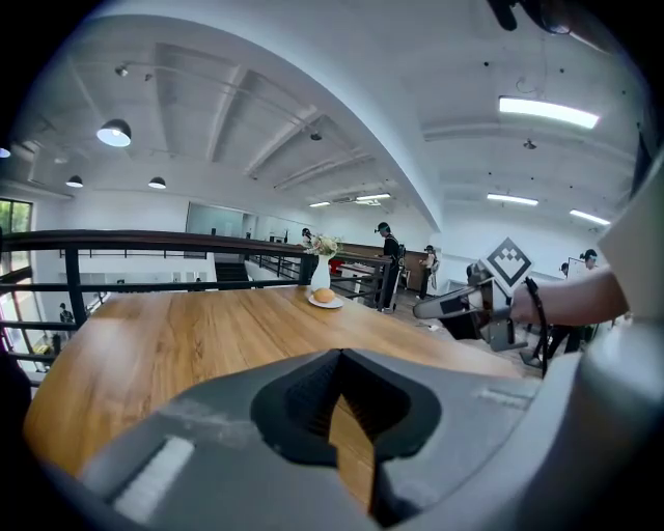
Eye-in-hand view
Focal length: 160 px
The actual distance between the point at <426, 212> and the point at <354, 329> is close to 3.38 m.
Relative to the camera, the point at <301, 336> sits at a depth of 0.40 m.
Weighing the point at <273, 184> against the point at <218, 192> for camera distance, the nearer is the point at <218, 192>.
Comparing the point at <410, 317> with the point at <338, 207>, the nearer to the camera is the point at <410, 317>.
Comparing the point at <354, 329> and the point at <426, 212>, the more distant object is the point at <426, 212>.
